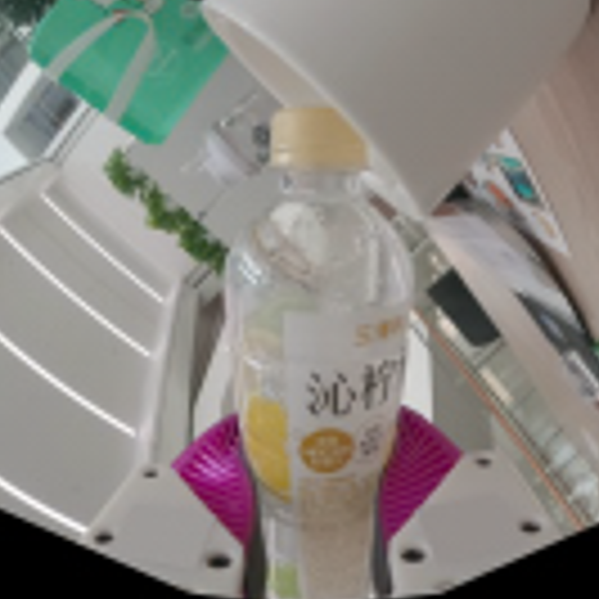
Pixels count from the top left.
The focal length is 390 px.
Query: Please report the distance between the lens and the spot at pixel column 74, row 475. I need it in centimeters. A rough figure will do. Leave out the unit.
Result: 470
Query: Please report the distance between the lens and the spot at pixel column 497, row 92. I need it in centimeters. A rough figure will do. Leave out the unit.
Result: 8
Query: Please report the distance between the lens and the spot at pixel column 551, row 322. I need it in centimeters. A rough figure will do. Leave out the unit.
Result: 46
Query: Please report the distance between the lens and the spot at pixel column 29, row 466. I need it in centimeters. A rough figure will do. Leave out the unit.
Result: 415
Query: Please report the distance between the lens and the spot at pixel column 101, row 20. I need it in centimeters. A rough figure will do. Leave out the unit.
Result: 33
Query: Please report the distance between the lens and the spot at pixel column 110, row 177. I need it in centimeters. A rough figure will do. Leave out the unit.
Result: 280
